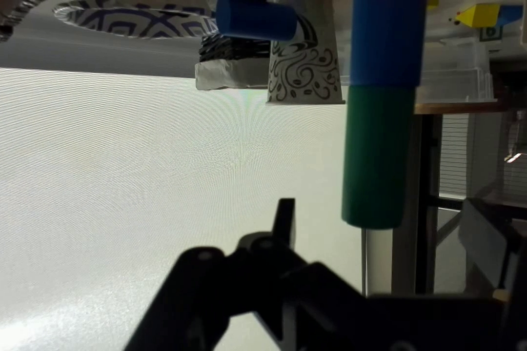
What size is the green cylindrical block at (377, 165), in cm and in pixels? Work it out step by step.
Actual size ~ 5.9 cm
Opposite edges: (374, 228), (381, 87)
Size in the image = sqrt((381 - 374)**2 + (228 - 87)**2) = 141 px
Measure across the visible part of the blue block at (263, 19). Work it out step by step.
Actual size ~ 6.8 cm
Opposite edges: (216, 16), (296, 22)
Size in the image = sqrt((296 - 216)**2 + (22 - 16)**2) = 80 px
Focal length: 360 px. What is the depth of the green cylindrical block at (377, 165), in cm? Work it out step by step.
Distance from the camera = focal length * actual size / size in the image = 360 * 5.9 / 141 = 15.1 cm
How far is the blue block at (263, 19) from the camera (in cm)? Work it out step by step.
Distance from the camera = focal length * actual size / size in the image = 360 * 6.8 / 80 = 30.6 cm
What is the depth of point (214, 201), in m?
0.785
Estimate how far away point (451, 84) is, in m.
0.661
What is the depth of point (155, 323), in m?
0.085
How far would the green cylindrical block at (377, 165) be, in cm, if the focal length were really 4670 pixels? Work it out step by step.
Distance from the camera = focal length * actual size / size in the image = 4670 * 5.9 / 141 = 195.4 cm
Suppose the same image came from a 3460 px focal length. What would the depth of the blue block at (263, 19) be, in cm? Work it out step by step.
Distance from the camera = focal length * actual size / size in the image = 3460 * 6.8 / 80 = 294.1 cm
